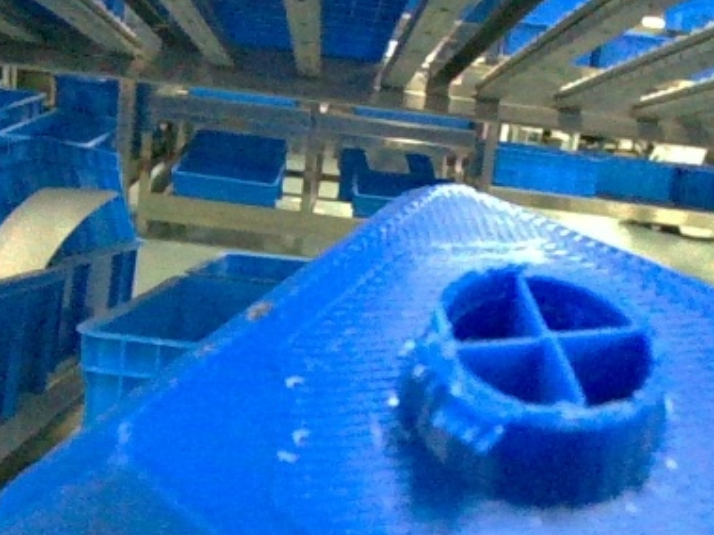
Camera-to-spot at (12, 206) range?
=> around 101.5 centimetres
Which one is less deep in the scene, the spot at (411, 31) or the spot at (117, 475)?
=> the spot at (117, 475)
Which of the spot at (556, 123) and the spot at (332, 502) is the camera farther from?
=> the spot at (556, 123)
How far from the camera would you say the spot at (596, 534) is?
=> around 6.4 centimetres
